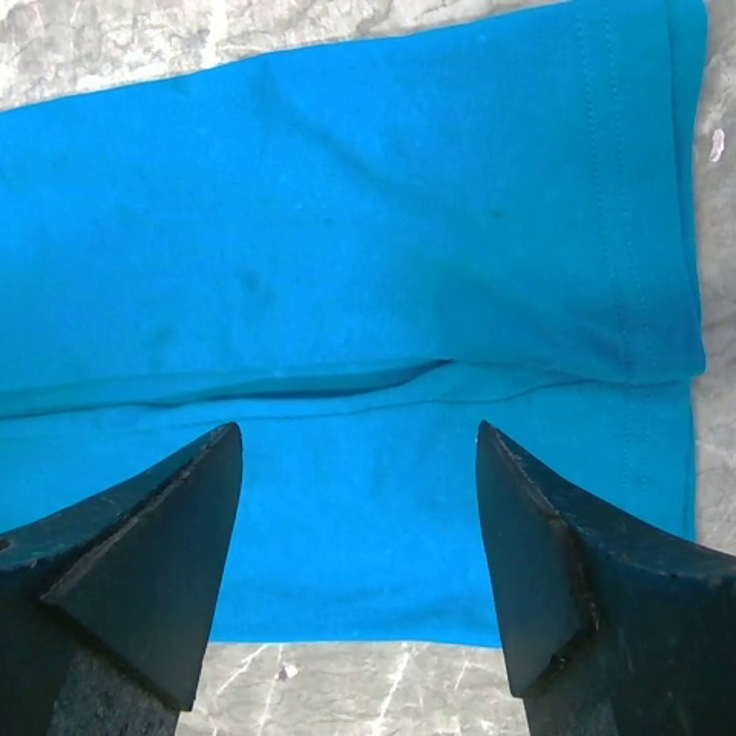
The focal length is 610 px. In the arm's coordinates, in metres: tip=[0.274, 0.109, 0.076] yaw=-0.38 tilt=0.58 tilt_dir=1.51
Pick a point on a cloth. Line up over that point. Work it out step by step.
Cloth: pixel (353, 249)
Where the gripper would land: (401, 358)
Error right in the picture ≈ -0.017 m
Error up in the picture ≈ 0.037 m
Picture right, in the arm's axes = (cos(yaw), sin(yaw)) = (cos(-0.38), sin(-0.38)) = (0.929, -0.371)
Picture up, in the arm's axes = (-sin(yaw), cos(yaw)) = (0.371, 0.929)
Move = error right * picture right + error up * picture up = -0.017 * (0.929, -0.371) + 0.037 * (0.371, 0.929) = (-0.002, 0.041) m
New position = tip + move = (0.274, 0.109) + (-0.002, 0.041) = (0.272, 0.150) m
Length of the move = sqrt((-0.002)^2 + 0.041^2) = 0.041 m
Lined up already (within 0.02 m)? 0.041 >= 0.02, so no
